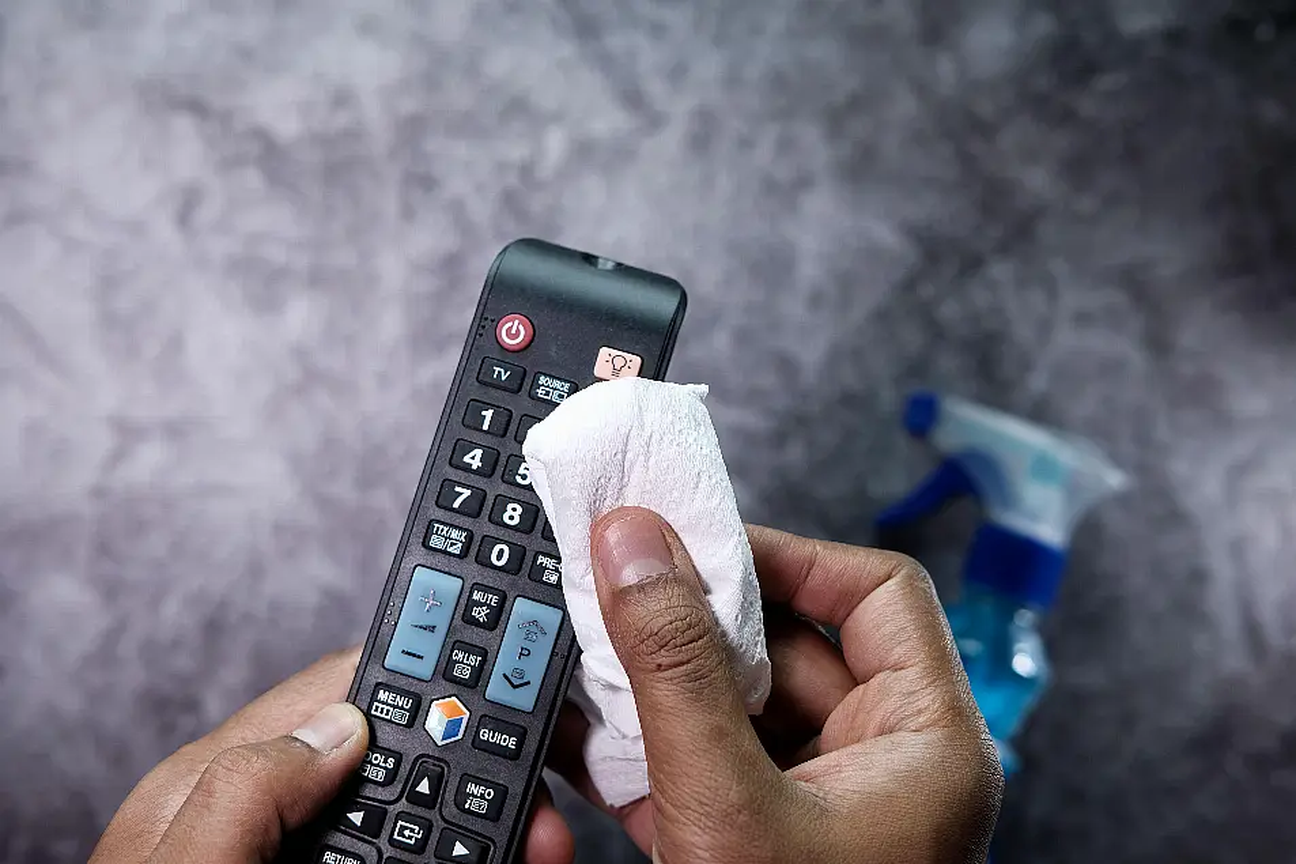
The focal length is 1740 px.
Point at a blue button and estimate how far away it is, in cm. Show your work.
Location: (423, 623)
Opposite edges: (405, 674), (441, 572)
Size in the image = sqrt((441 - 405)**2 + (674 - 572)**2) = 108 px
Physical size ~ 2.8 cm
Distance = focal length * physical size / size in the image = 1740 * 2.8 / 108 = 45.1 cm
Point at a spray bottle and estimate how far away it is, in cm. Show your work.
Location: (1005, 539)
Opposite edges: (997, 411), (1013, 768)
Size in the image = sqrt((1013 - 997)**2 + (768 - 411)**2) = 357 px
Physical size ~ 12.1 cm
Distance = focal length * physical size / size in the image = 1740 * 12.1 / 357 = 59.0 cm
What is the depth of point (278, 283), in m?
0.596
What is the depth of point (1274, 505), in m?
0.615
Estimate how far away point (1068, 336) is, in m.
0.616
